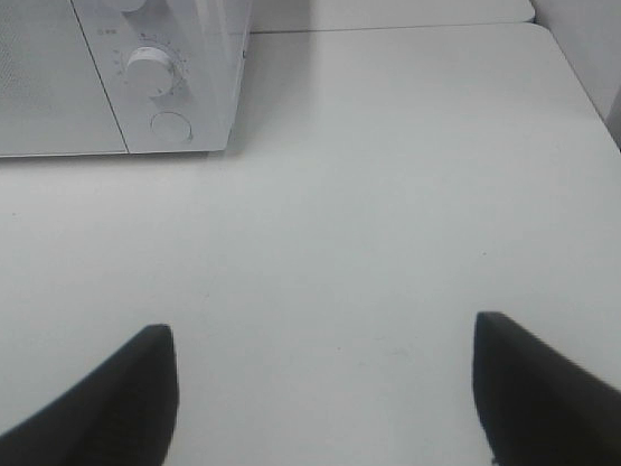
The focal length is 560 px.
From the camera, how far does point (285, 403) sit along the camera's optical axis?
0.365m

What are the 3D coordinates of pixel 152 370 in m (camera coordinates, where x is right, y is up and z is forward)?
(-0.028, -0.025, 0.103)

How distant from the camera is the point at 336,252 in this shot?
0.449 meters

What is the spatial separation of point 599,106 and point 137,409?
58.9 centimetres

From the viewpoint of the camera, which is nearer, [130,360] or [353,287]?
[130,360]

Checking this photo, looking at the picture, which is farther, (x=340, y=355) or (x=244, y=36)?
(x=244, y=36)

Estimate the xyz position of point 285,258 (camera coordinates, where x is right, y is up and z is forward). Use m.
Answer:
(-0.020, -0.020, 0.445)

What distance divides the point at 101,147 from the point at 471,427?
38.3cm

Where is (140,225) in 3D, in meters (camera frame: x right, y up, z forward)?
(-0.141, 0.006, 0.468)

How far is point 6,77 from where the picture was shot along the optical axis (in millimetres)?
452

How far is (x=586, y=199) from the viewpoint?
490 millimetres

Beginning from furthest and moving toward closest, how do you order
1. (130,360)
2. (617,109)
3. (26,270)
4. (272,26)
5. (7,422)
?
(272,26) > (617,109) > (26,270) > (7,422) > (130,360)

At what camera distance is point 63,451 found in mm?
73

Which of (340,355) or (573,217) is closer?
(340,355)

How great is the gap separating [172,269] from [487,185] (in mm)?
282

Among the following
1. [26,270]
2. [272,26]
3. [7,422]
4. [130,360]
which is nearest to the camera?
[130,360]

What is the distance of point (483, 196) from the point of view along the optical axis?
19.36 inches

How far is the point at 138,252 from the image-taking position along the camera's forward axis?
44.8 cm

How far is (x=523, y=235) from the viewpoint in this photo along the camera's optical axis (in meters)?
0.460

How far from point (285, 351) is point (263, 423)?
5.2cm

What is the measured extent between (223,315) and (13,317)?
0.486 feet

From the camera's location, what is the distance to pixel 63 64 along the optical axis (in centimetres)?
44.3

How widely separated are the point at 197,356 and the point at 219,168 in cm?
19.4
